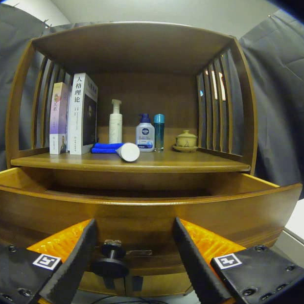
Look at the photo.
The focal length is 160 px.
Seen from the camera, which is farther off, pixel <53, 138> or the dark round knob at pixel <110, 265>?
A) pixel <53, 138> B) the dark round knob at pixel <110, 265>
A)
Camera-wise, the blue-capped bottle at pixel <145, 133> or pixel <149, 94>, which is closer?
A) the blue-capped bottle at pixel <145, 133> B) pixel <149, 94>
A)
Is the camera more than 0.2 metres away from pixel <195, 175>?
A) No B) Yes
B)
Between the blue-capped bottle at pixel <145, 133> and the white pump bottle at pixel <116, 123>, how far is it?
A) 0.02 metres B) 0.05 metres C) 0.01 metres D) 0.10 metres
D)
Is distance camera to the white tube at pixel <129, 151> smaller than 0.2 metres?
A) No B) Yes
A)
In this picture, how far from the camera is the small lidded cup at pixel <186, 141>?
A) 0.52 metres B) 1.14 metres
A)
